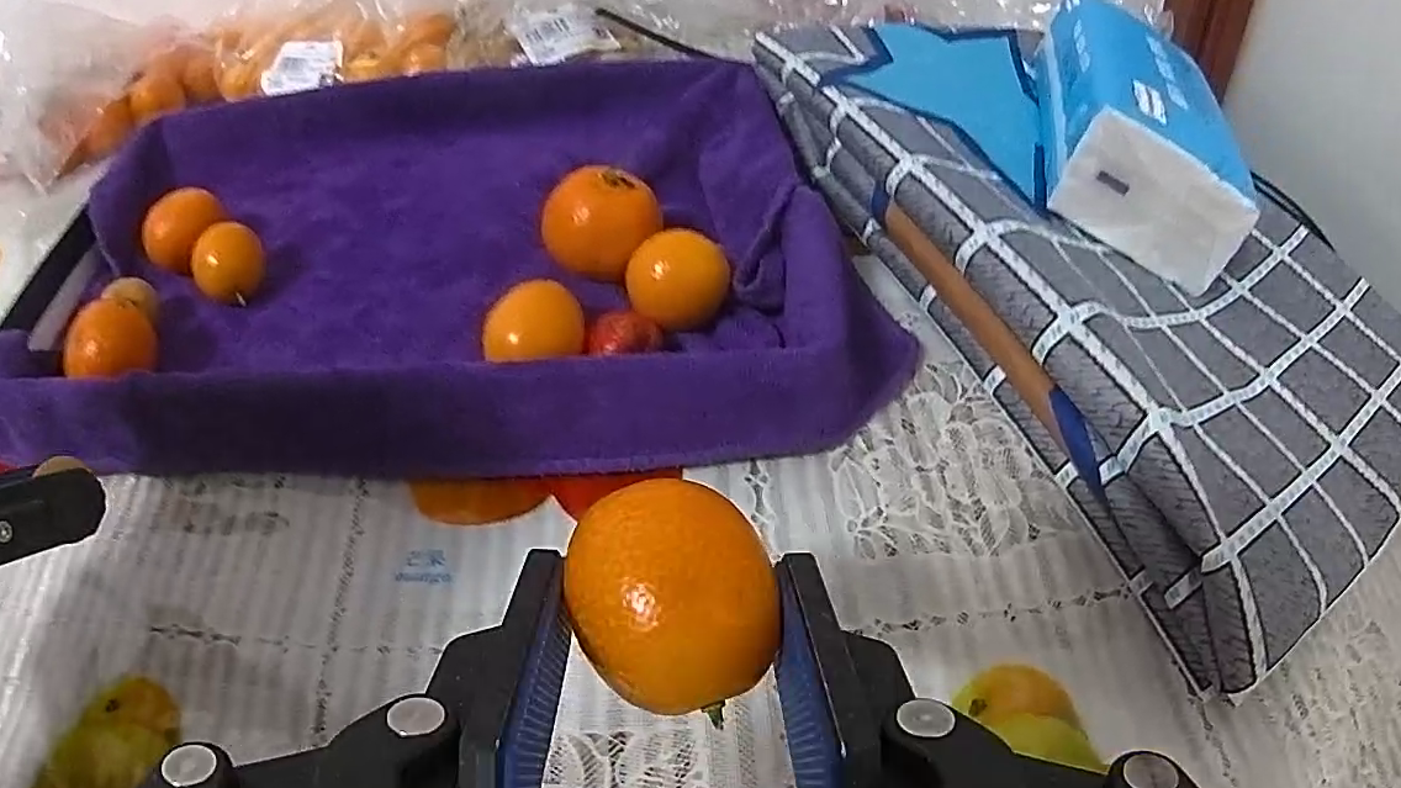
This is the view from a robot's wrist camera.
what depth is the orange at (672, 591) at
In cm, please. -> 10.4 centimetres
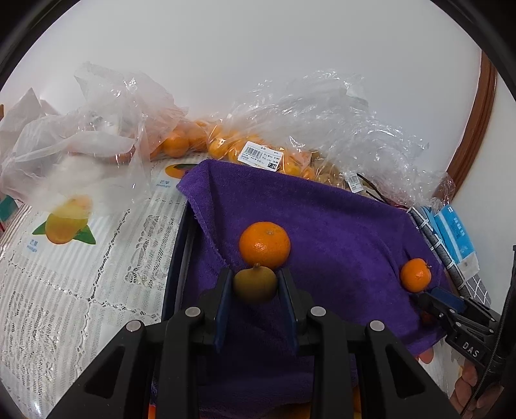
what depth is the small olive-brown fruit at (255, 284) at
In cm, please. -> 10.8 centimetres
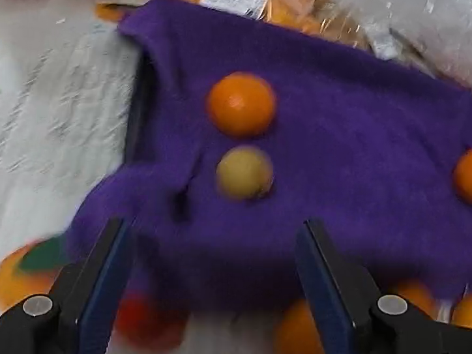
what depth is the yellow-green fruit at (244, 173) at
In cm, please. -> 19.0 centimetres
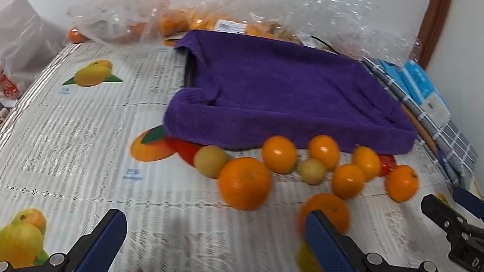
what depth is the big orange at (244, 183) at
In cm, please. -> 15.4 centimetres
